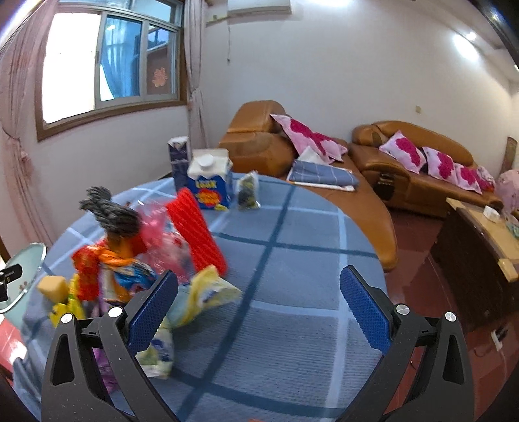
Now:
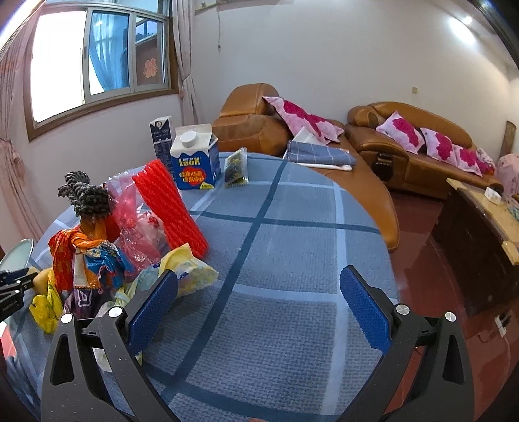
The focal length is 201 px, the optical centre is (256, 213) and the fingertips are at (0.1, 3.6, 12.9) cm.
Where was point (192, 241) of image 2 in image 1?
[214, 262]
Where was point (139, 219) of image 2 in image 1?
[165, 240]
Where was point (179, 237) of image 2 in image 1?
[203, 258]
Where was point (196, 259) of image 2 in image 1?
[222, 279]
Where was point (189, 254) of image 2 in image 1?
[216, 274]
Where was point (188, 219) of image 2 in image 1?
[211, 242]
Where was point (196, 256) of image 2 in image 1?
[220, 276]
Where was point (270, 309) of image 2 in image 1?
[282, 322]
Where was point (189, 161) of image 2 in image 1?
[206, 183]
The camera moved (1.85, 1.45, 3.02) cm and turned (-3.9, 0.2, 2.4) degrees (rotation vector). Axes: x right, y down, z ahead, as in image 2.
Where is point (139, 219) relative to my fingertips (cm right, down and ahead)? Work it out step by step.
Match in image 1: (165, 240)
Lens distortion: too large to triangulate
Estimated depth ≈ 19.1 cm
Right of the camera ≈ -12.7 cm
Down from the camera ≈ 0.7 cm
From the fingertips = (right, down, depth) − fingertips = (-12.7, 0.7, 19.1) − (0.1, 3.6, 12.9) = (-12.8, -2.9, 6.2) cm
Would the fingertips close on that exact spot? no
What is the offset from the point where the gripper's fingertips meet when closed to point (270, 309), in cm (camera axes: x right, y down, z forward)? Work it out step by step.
Match in image 1: (282, 322)
Lens distortion: too large to triangulate
Estimated depth ≈ 15.4 cm
Right of the camera ≈ 1.1 cm
Down from the camera ≈ 8.1 cm
From the fingertips = (right, down, depth) − fingertips = (1.1, 8.1, 15.4) − (0.1, 3.6, 12.9) = (1.0, 4.5, 2.5) cm
Would the fingertips close on that exact spot? no
